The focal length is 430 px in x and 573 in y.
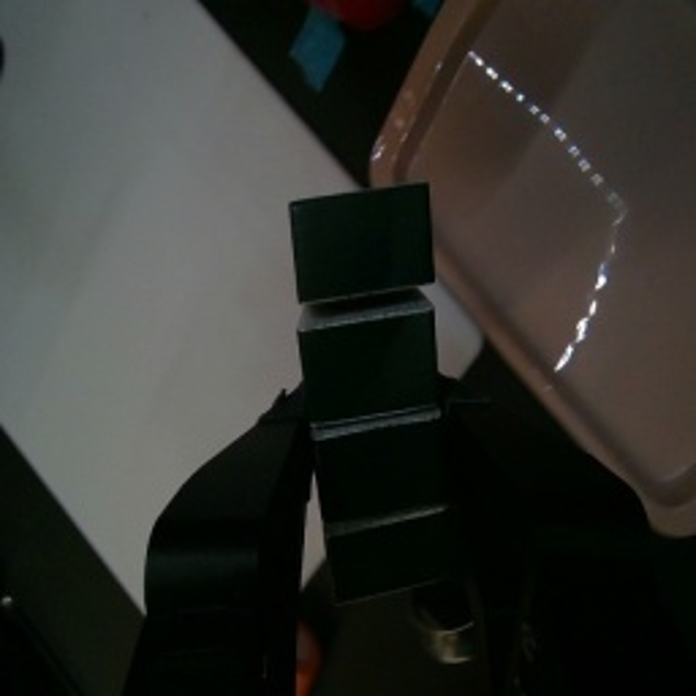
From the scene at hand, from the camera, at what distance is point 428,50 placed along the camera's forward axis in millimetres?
227

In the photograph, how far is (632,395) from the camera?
8.52 inches

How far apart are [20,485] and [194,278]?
211mm

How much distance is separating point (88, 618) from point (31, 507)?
0.269ft

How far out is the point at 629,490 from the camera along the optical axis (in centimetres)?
7.6

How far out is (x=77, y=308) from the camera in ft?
1.020

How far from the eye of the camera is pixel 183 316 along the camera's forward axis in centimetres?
28.7

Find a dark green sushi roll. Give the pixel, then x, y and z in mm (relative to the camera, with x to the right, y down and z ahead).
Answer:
(371, 273), at (5, -14, 106)

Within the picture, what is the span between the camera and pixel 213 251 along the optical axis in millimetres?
276

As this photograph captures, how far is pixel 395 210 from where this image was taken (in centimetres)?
10.3

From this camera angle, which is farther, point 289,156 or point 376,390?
point 289,156

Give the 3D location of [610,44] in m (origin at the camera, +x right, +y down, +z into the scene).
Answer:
(0.125, -0.110, 0.203)

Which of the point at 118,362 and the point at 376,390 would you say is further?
the point at 118,362

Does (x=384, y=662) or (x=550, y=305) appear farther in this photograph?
(x=384, y=662)

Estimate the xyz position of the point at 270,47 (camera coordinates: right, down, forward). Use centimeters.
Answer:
(-4.8, -13.6, 25.4)

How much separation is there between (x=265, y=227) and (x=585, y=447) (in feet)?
0.669

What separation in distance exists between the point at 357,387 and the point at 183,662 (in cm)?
5.7

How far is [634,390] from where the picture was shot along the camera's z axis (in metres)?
0.216
